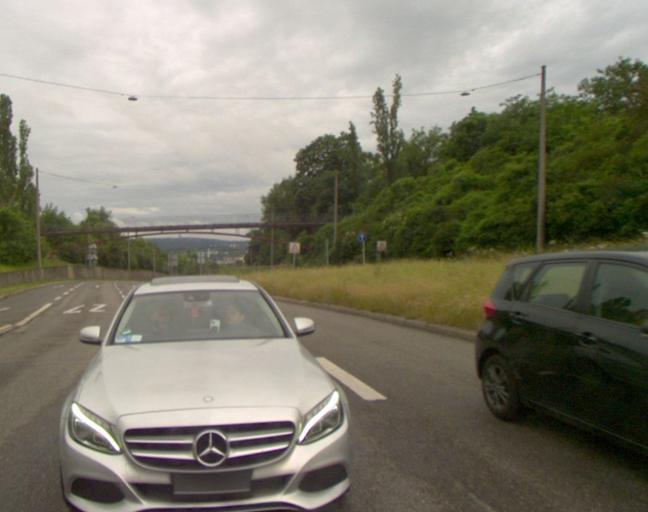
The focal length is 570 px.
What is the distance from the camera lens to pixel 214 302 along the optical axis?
4956mm

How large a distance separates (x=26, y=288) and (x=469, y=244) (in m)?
32.0

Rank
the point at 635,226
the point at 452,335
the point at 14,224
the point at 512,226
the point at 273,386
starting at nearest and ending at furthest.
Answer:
the point at 273,386 → the point at 452,335 → the point at 635,226 → the point at 512,226 → the point at 14,224

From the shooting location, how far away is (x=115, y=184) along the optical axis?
56.8m

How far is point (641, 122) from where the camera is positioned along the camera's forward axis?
38348mm

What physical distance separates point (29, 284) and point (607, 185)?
37.4 meters

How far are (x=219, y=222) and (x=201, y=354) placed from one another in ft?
235

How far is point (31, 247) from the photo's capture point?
5101cm

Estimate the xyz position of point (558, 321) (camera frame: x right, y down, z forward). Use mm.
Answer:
(1789, 535, 4980)

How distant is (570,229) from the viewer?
119 ft

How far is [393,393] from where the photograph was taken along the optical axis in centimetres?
732

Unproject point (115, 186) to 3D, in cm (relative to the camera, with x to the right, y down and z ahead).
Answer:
(-2222, -730, 5684)

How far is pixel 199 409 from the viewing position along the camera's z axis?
3191 millimetres

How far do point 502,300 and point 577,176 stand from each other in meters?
37.9

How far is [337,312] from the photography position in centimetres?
1855

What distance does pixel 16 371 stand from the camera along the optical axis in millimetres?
8685

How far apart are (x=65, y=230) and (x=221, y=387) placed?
73.6 meters

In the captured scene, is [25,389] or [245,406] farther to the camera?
[25,389]

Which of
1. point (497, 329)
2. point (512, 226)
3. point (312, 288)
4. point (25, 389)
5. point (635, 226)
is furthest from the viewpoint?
point (512, 226)

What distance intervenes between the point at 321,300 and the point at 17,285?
24989 millimetres

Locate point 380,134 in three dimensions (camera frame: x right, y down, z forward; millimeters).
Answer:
(6370, -15443, 76264)

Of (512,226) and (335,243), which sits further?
(335,243)
